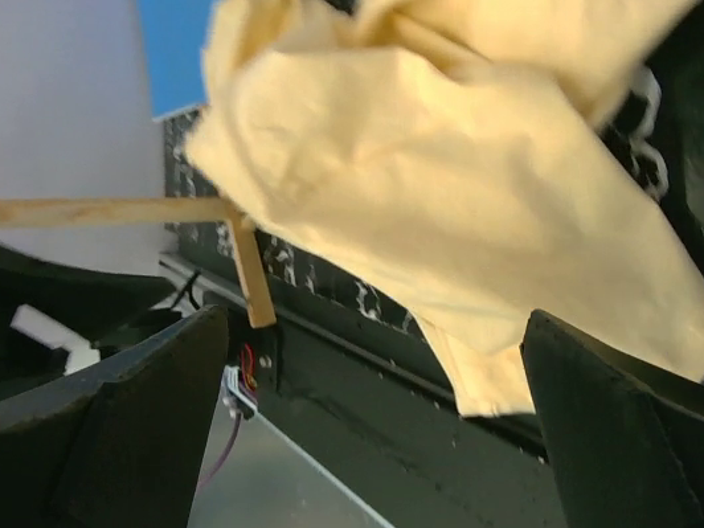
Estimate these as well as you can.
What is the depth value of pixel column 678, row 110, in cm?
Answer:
22.8 centimetres
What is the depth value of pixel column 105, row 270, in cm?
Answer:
81.7 centimetres
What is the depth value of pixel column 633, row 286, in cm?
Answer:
22.0 centimetres
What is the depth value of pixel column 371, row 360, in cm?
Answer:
43.7 centimetres
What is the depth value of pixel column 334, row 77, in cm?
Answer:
27.1 centimetres
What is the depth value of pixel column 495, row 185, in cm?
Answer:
24.5 centimetres
